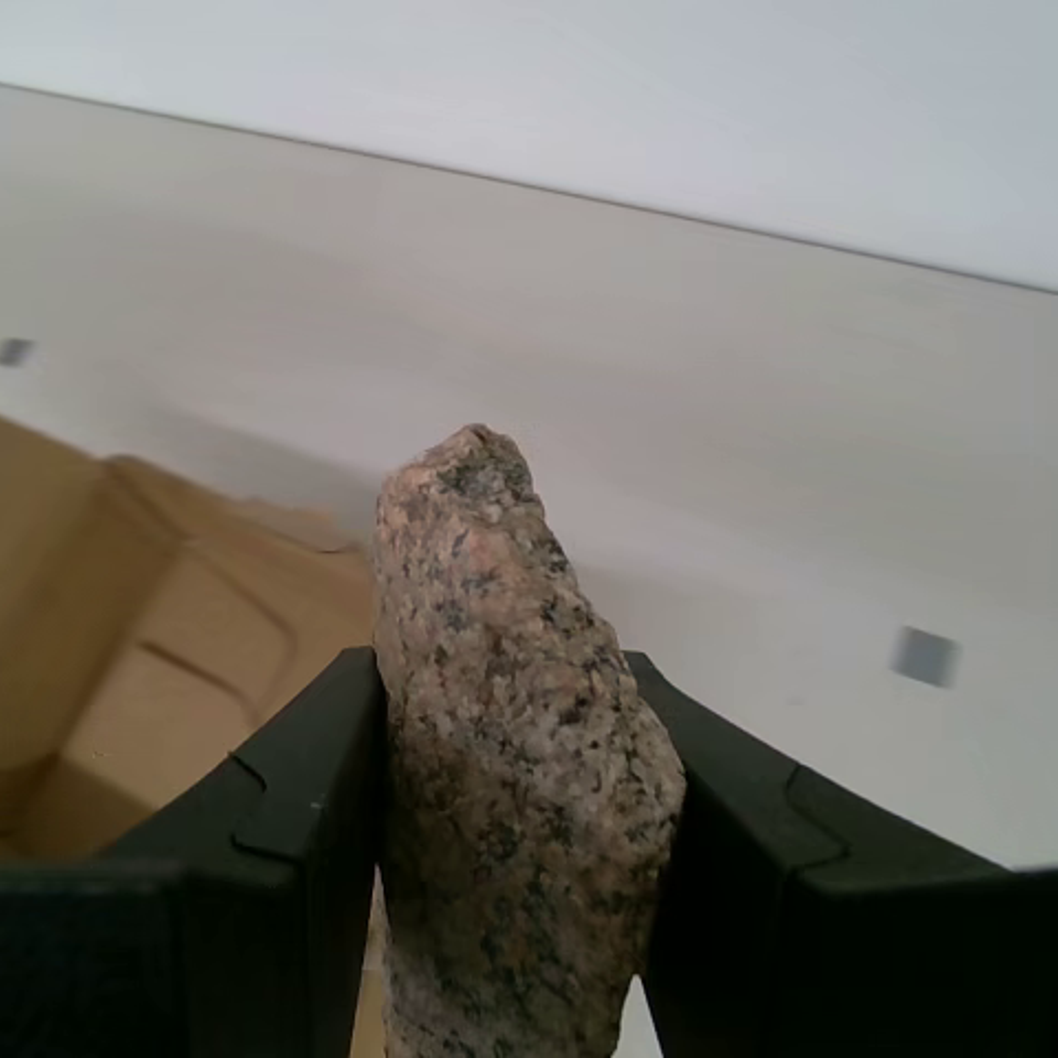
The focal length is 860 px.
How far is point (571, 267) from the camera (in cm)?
55.2
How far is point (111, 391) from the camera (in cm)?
57.7
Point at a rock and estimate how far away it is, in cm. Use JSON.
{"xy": [534, 770], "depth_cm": 7.5}
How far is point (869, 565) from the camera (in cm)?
44.7
